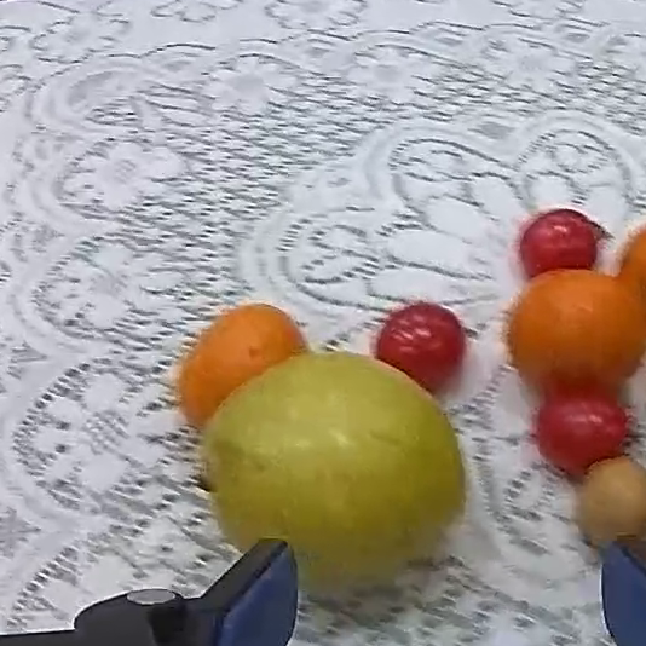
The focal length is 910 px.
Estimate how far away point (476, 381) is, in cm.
31.0
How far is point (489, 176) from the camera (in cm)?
39.3
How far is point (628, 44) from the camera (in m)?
0.502
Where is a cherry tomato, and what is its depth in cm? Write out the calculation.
Pixel: (419, 339)
Opposite edges: (387, 318), (461, 364)
Apparent size = sqrt((461 - 387)^2 + (364 - 318)^2) = 87 px
Real size: about 2.8 cm
Depth = focal length * real size / apparent size = 910 * 2.8 / 87 = 29.3 cm
